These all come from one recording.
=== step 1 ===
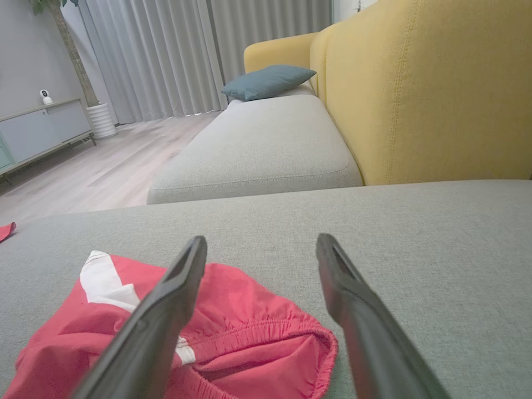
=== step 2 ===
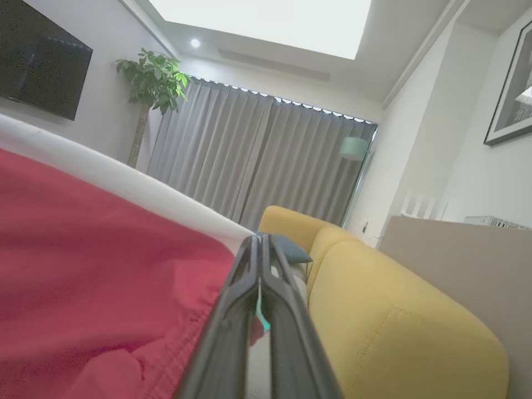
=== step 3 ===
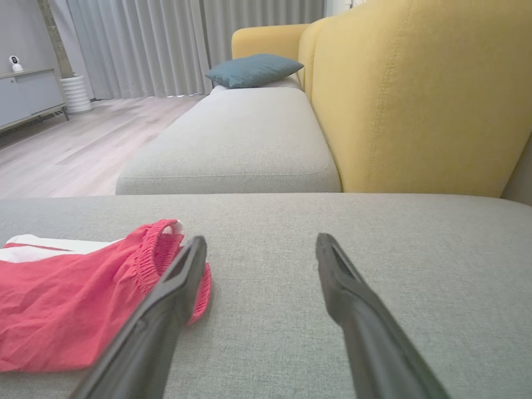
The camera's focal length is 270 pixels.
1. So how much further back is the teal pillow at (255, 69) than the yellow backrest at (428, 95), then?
~1.16 m
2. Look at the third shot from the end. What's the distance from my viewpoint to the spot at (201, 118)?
~3.44 m
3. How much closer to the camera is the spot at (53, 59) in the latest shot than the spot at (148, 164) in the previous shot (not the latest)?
1.33 m
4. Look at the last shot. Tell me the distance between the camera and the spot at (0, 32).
~2.41 m
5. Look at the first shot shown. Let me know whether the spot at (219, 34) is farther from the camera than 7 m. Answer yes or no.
no
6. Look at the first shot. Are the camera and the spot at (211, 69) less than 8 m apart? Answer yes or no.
yes
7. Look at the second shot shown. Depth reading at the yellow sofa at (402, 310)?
~0.53 m
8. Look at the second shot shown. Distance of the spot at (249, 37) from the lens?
~3.32 m
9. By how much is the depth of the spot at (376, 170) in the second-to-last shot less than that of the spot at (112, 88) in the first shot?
1.03 m
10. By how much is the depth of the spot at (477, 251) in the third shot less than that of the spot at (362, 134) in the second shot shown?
3.49 m
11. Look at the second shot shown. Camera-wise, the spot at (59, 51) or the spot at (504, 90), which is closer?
the spot at (504, 90)
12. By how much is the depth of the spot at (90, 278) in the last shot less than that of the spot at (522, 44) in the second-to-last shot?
1.13 m
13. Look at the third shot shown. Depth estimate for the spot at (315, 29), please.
~1.53 m
